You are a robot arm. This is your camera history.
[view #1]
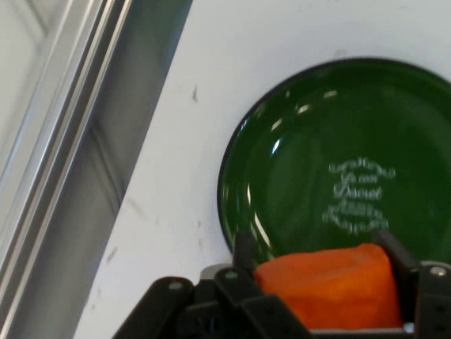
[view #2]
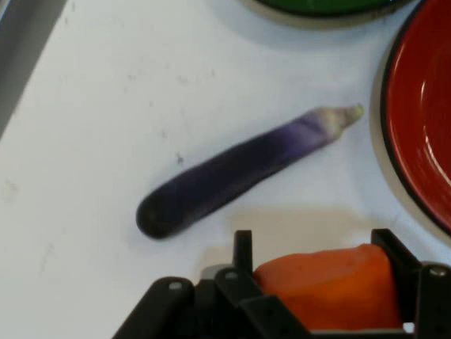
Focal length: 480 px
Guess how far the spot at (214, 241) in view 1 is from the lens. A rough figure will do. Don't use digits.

forty-five centimetres

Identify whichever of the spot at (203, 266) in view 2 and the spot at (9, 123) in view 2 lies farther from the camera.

the spot at (9, 123) in view 2

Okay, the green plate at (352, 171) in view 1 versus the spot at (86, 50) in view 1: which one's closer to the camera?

the green plate at (352, 171) in view 1

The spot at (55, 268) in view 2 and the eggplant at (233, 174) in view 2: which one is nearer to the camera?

the eggplant at (233, 174) in view 2

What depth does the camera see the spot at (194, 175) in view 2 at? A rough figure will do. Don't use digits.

thirty-eight centimetres

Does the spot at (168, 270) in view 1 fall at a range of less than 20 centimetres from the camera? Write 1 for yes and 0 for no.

0

